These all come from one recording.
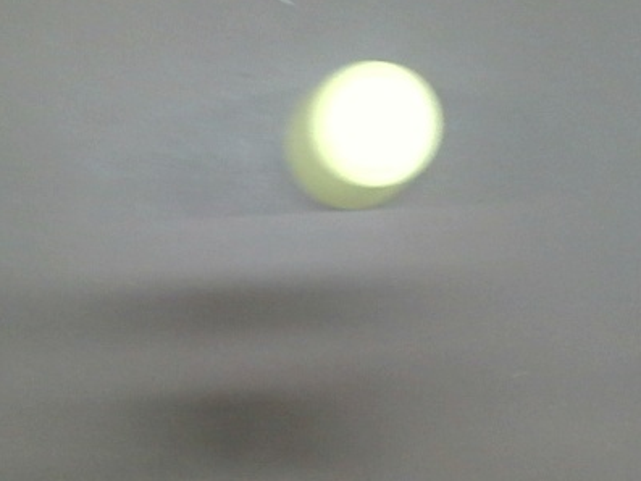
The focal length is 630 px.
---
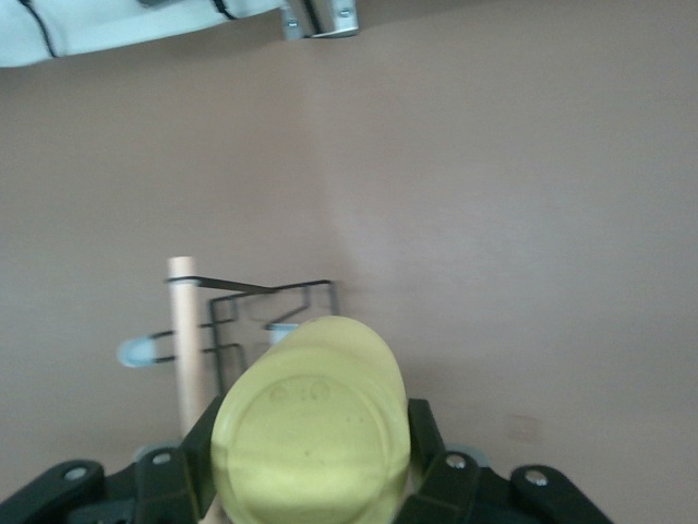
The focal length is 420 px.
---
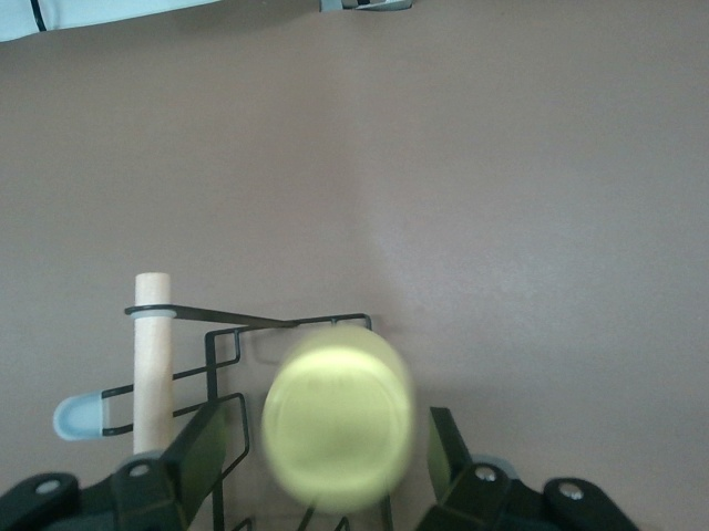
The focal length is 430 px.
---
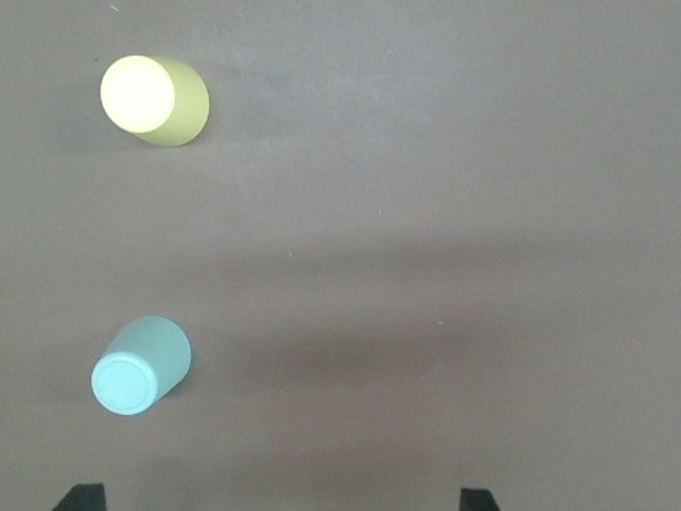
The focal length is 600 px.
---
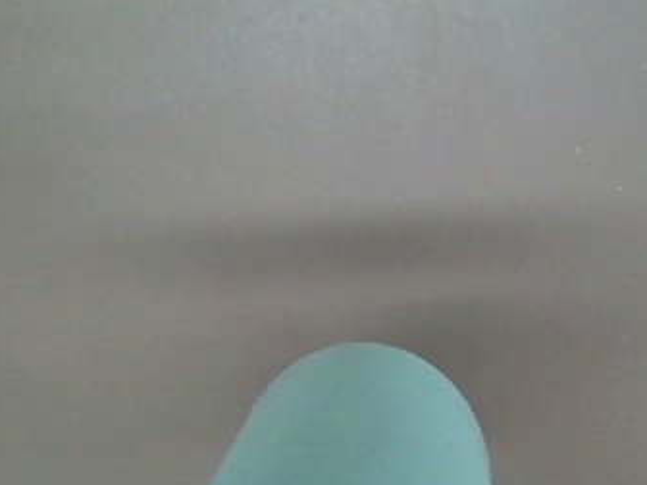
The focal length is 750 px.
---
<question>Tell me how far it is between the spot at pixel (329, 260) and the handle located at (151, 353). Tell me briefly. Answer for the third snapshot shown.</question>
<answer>Approximately 192 mm.</answer>
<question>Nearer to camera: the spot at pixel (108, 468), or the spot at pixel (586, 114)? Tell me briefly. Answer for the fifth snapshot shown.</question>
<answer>Looks like the spot at pixel (586, 114).</answer>
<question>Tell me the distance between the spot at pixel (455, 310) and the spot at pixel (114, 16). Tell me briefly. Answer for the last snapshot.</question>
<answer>Straight line: 238 mm.</answer>
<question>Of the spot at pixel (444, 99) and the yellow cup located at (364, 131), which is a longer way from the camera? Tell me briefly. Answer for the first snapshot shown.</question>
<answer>That's the spot at pixel (444, 99).</answer>
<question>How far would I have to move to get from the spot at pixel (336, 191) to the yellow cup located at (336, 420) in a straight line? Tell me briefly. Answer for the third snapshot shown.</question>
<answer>Just about 225 mm.</answer>
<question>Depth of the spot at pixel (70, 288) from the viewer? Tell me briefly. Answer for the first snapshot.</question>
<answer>It's 356 mm away.</answer>
